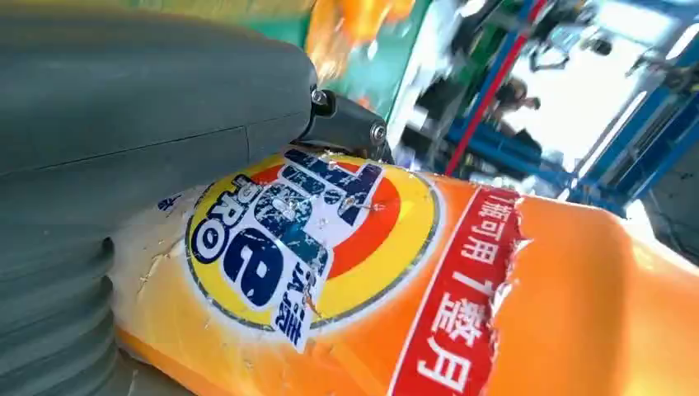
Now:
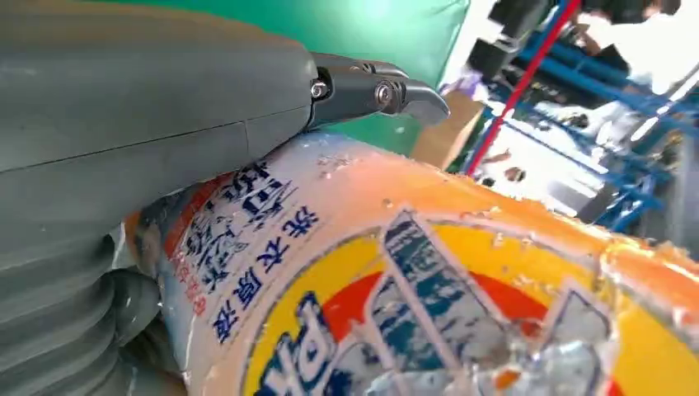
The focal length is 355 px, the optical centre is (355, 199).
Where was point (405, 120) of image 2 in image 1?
hidden
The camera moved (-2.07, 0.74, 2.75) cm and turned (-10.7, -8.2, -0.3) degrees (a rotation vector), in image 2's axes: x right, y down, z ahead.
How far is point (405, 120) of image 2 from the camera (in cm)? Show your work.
In image 1: hidden, so can't triangulate
Depth by eye ≈ 87.1 cm
